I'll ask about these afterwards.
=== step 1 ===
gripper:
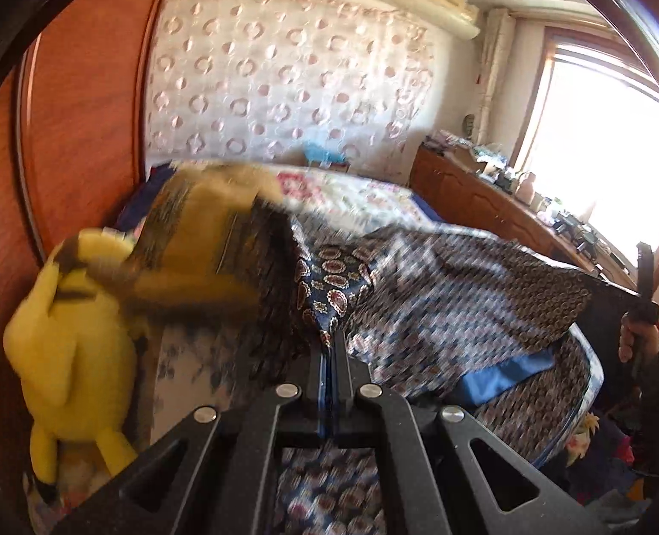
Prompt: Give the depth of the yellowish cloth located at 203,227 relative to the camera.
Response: Somewhere near 23.4 cm.

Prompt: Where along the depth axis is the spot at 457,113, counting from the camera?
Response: I'd say 190.8 cm.

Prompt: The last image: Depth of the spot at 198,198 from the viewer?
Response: 26.0 cm, roughly.

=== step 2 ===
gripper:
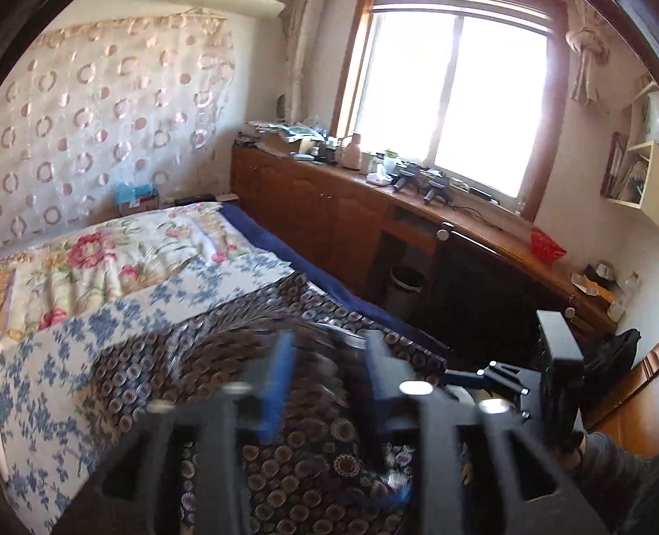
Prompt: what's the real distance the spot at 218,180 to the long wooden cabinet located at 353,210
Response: Just about 126.3 cm.

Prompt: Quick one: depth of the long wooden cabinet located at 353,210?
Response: About 135.8 cm.

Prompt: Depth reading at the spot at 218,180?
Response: I'd estimate 195.1 cm.

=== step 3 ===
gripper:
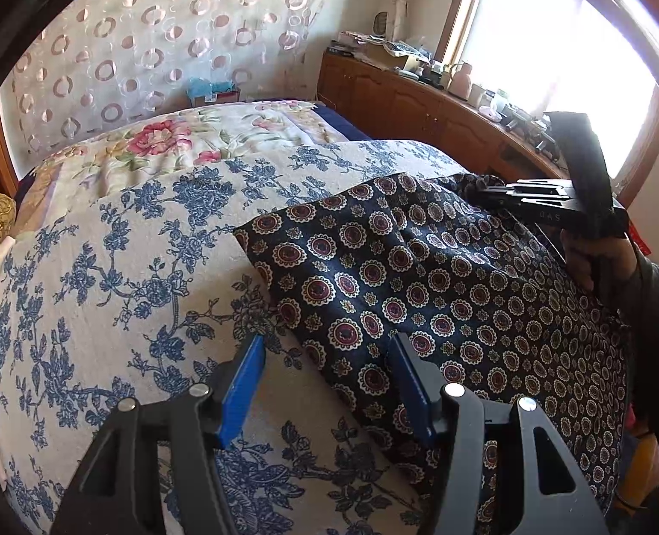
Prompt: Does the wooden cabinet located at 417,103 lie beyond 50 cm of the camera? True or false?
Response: true

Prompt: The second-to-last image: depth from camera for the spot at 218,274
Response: The depth is 41.3 cm.

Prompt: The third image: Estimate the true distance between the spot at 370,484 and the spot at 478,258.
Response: It's about 15.8 cm.

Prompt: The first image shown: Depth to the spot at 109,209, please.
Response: Estimated at 67.3 cm.

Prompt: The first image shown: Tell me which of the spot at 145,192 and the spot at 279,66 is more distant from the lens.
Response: The spot at 279,66, it's more distant.

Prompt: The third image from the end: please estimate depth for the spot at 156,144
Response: The depth is 151.7 cm.

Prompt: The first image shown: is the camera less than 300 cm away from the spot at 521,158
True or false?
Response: true

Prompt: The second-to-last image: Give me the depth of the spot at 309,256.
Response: Depth: 166.9 cm.

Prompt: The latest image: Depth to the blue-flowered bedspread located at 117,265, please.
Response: Maybe 12.9 cm.

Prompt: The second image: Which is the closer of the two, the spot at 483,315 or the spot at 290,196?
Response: The spot at 483,315 is nearer the lens.

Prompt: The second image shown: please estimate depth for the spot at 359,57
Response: It's roughly 142.6 cm from the lens.

